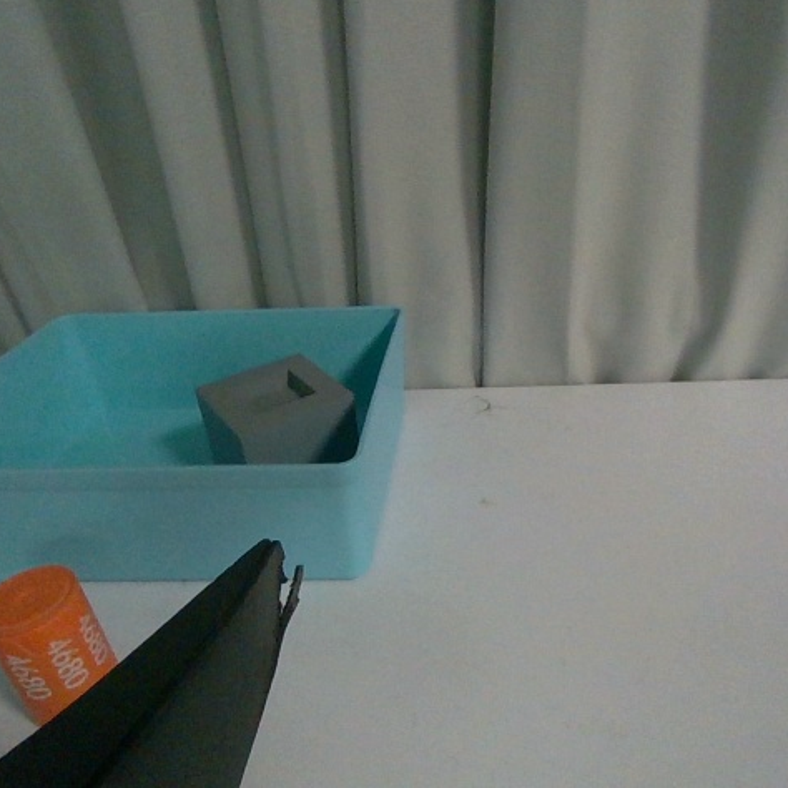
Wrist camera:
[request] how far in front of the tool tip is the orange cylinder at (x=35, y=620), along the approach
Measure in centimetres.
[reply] 14.9 centimetres
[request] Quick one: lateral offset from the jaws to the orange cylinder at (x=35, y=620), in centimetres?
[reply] left by 22.5 centimetres
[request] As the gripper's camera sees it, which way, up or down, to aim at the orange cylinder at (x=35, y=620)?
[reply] down
